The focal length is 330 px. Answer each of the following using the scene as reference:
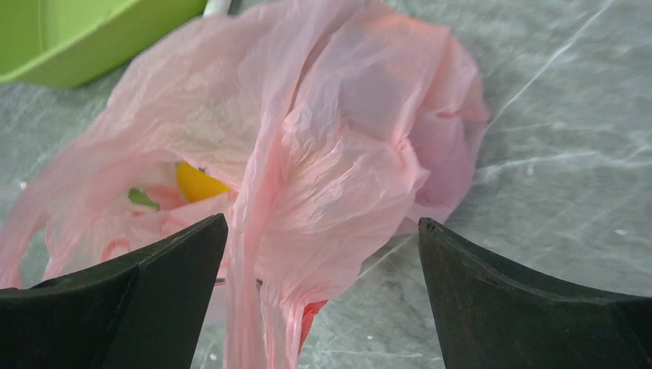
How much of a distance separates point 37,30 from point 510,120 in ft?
2.25

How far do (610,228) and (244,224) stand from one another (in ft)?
0.90

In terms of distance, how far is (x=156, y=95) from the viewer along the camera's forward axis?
0.25 m

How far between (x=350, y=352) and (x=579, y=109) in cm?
29.0

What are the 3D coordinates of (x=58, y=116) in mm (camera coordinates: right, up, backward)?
(-412, 100, -497)

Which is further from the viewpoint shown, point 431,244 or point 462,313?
point 431,244

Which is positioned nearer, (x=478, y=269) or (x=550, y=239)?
(x=478, y=269)

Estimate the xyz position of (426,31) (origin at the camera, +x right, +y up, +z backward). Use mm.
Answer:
(71, 115, -251)

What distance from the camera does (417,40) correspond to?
0.811 ft

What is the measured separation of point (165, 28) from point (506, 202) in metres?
0.44

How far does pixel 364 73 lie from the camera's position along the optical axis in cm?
22.8

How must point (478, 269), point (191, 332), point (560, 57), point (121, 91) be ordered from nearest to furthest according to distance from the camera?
point (478, 269) < point (191, 332) < point (121, 91) < point (560, 57)

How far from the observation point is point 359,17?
24.9 centimetres

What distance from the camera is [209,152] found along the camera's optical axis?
0.815 ft

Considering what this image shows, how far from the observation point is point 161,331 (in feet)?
0.31

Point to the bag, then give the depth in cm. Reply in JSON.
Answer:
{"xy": [330, 154], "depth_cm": 20.7}

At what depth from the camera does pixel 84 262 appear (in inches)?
10.17

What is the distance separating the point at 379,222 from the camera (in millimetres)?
213
